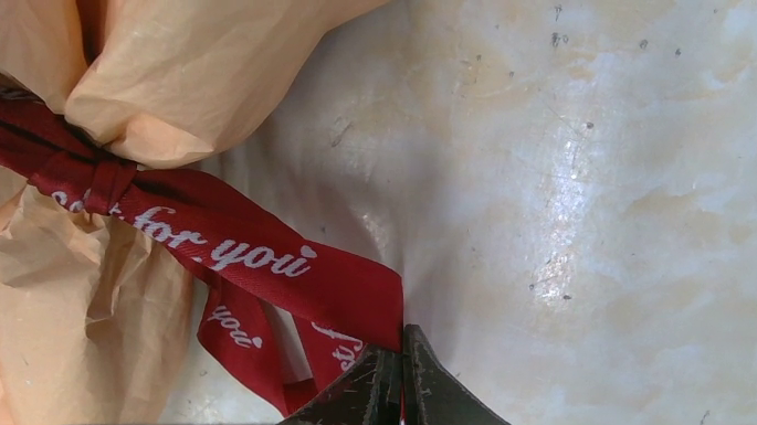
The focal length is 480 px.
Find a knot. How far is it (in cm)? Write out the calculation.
Pixel: (115, 171)
Endpoints: (102, 213), (119, 159)
Size in pixels = sqrt((119 - 102)**2 + (213 - 159)**2) = 57 px
True size ~ 1.3 cm
Distance from the camera = focal length * true size / size in pixels = 480 * 1.3 / 57 = 10.9 cm
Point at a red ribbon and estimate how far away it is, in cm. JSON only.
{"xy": [255, 262], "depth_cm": 10.8}
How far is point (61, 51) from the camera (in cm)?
8.3
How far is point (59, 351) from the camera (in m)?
0.12
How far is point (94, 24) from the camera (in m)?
0.09
